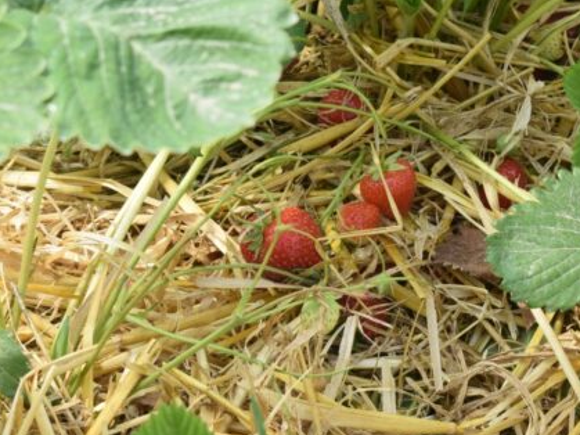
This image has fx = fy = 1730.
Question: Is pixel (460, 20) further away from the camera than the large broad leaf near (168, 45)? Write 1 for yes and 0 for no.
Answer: 1

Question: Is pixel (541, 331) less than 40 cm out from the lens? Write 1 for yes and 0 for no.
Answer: 0

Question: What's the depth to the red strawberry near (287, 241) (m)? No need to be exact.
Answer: I'd estimate 0.76 m.

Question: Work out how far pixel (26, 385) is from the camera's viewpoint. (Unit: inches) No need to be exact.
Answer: 28 in.

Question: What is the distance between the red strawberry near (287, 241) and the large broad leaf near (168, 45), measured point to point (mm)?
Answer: My estimate is 228 mm.

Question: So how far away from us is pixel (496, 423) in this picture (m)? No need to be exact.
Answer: Maybe 0.74 m.

